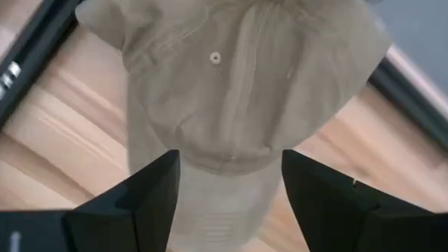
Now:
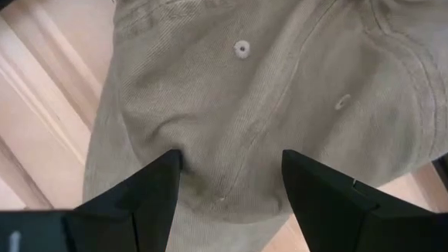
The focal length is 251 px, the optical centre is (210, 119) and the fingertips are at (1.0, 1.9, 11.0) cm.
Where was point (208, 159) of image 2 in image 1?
[215, 139]
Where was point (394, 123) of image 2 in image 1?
[323, 76]
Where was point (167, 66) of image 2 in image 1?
[172, 87]
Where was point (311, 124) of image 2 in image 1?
[272, 93]
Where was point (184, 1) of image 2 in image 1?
[171, 43]
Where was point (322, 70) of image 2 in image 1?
[269, 57]
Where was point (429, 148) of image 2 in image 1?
[348, 86]
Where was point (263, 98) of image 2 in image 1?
[240, 86]
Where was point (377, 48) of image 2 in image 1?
[302, 29]
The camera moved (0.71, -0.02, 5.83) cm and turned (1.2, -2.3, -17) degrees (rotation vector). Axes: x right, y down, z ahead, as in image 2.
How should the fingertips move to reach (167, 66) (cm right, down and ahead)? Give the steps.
Same point in image 1: (172, 87)
Lens distortion: small
Corrected for the turn = (172, 87) rotated by (-1.2, 2.3, 17) degrees = (192, 84)
Disparity in x = 192 - 167 = 25 px
Pixels from centre = 192 - 210 = -18 px
Depth = (focal length * move right - pixels from centre * move ahead) / disparity = (251 * 0.71 - (-18) * 5.83) / 25 = (178.21 - (-104.94)) / 25 = 283.15 / 25 = 11.3 cm
Right of the camera = (x - centre x) * depth / focal length = (167 - 210) * 11.3 / 251 = -1.9 cm
Down from the camera = (y - centre y) * depth / focal length = (66 - 119) * 11.3 / 251 = -2.4 cm
Offset = (right, down, depth) - fingertips = (-1.9, -2.4, 11.3) - (1.0, 1.9, 11.0) = (-2.9, -4.3, 0.3) cm
Between the fingers? no
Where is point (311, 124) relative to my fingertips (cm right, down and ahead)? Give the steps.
Same point in image 1: (272, 93)
Lens distortion: small
Corrected for the turn = (272, 93) rotated by (-1.2, 2.3, 17) degrees = (287, 119)
Disparity in x = 287 - 311 = -24 px
Pixels from centre = 287 - 210 = 77 px
Depth = (focal length * move right - pixels from centre * move ahead) / disparity = (251 * 0.71 - 77 * 5.83) / (-24) = (178.21 - 448.91) / (-24) = -270.7 / (-24) = 11.3 cm
Right of the camera = (x - centre x) * depth / focal length = (311 - 210) * 11.3 / 251 = 4.5 cm
Down from the camera = (y - centre y) * depth / focal length = (124 - 119) * 11.3 / 251 = 0.2 cm
Offset = (right, down, depth) - fingertips = (4.5, 0.2, 11.3) - (1.0, 1.9, 11.0) = (3.5, -1.7, 0.3) cm
Between the fingers? maybe
